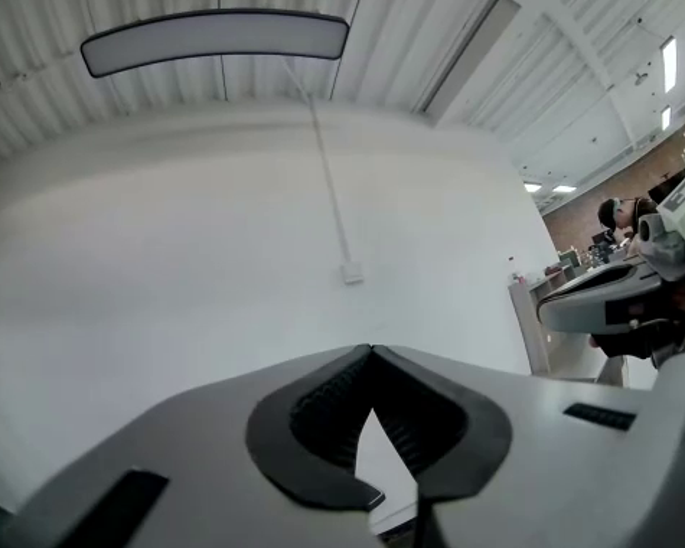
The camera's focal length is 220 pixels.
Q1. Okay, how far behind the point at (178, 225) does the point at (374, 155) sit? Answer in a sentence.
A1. It's 32.8 centimeters farther away.

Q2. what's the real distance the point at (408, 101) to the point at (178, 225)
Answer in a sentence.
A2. It comes to 176.5 centimeters.

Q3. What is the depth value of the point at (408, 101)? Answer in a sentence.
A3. The camera is 133.2 centimeters from the point at (408, 101).

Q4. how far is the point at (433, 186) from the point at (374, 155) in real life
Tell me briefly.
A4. Close to 42.7 centimeters.

